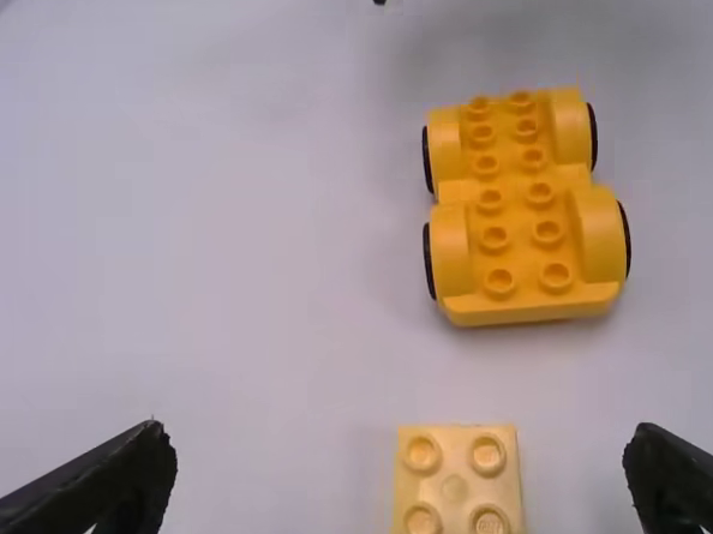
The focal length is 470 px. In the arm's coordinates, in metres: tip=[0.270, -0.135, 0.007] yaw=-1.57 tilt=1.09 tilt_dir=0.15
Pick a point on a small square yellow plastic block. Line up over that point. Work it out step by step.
Small square yellow plastic block: at (457, 473)
Going straight down, the gripper lands at: (425, 477)
Gap right in the picture ≈ 0.008 m
Gap up in the picture ≈ 0.000 m
Picture right, in the arm's axes = (cos(yaw), sin(yaw)) = (cos(-1.57), sin(-1.57)) = (0.001, -1.000)
Picture up, in the arm's axes = (-sin(yaw), cos(yaw)) = (1.000, 0.001)
Move = gap right * picture right + gap up * picture up = 0.008 * (0.001, -1.000) + 0.000 * (1.000, 0.001) = (0.000, -0.008) m
Goal = tip + move = (0.270, -0.135) + (0.000, -0.008) = (0.270, -0.143) m
Length of the move = sqrt(0.000^2 + (-0.008)^2) = 0.008 m
Lined up to begin with (within 0.02 m)? 0.008 < 0.02, so yes
